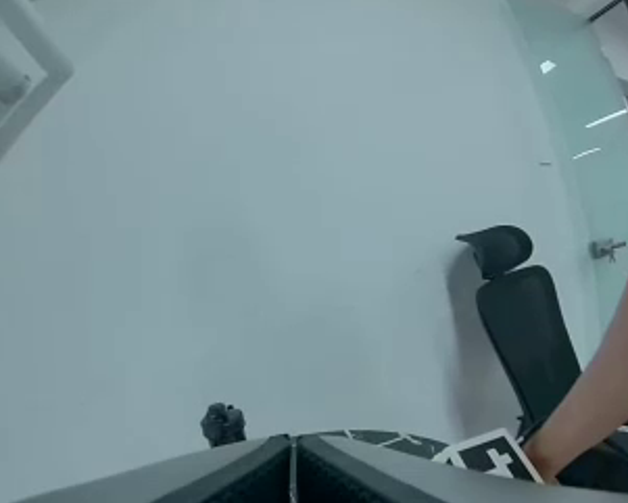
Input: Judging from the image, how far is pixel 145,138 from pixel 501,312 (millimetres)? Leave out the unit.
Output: 1285
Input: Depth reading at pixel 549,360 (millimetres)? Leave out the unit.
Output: 971
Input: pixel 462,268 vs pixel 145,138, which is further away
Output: pixel 462,268
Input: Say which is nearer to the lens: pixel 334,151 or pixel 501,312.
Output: pixel 501,312
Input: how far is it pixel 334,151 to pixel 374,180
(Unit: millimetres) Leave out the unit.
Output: 169
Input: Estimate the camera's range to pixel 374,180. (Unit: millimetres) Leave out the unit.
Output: 1089
